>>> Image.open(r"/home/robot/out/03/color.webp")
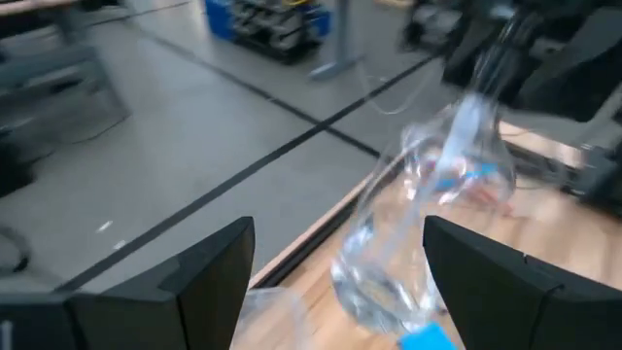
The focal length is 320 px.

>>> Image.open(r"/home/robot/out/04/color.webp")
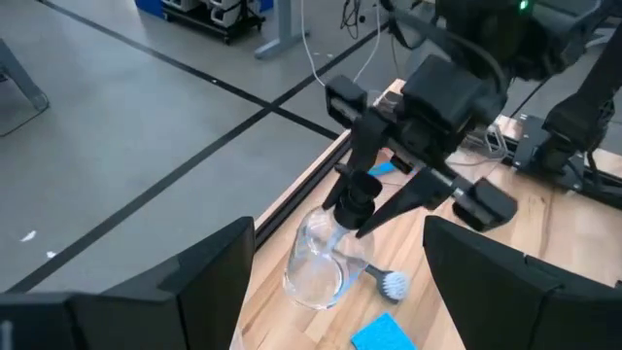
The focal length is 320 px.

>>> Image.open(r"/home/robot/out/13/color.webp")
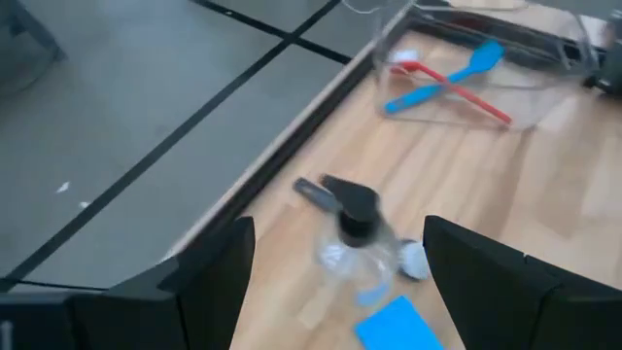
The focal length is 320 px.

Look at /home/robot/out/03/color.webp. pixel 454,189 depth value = 0.16m
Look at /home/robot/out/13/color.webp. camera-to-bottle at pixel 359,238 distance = 0.20m
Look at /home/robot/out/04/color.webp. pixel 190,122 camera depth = 2.06m
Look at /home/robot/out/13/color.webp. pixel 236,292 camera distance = 0.09m
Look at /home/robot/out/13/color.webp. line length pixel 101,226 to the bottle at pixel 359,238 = 1.53m
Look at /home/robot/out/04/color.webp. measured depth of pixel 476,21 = 0.22m
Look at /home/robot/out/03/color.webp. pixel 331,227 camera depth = 0.58m
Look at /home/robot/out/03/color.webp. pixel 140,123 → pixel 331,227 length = 2.23m
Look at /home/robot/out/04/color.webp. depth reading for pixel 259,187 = 1.71m
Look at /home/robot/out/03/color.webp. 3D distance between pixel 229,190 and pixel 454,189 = 1.78m
